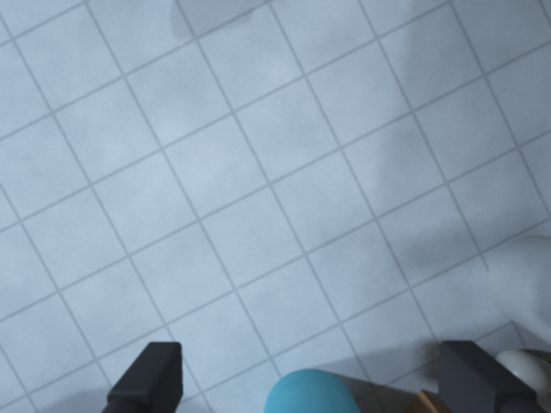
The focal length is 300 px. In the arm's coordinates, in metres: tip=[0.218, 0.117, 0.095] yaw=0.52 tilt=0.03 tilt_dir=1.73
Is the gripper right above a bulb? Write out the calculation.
Bulb: at (528, 369)
Where the gripper would land: (295, 296)
Gap right in the image ≈ 0.107 m
Gap up in the image ≈ -0.028 m
Image right, in the arm's axes = (cos(yaw), sin(yaw)) = (cos(0.52), sin(0.52)) = (0.868, 0.497)
Image up, in the arm's axes = (-sin(yaw), cos(yaw)) = (-0.497, 0.868)
Move = gap right × image right + gap up × image up = 0.107 × (0.868, 0.497) + (-0.028) × (-0.497, 0.868) = (0.107, 0.029) m
New position = tip + move = (0.218, 0.117) + (0.107, 0.029) = (0.325, 0.146) m
Length of the move = √(0.107² + 0.029²) = 0.111 m
Lined up (within 0.02 m)? 0.111 ≥ 0.02, so no
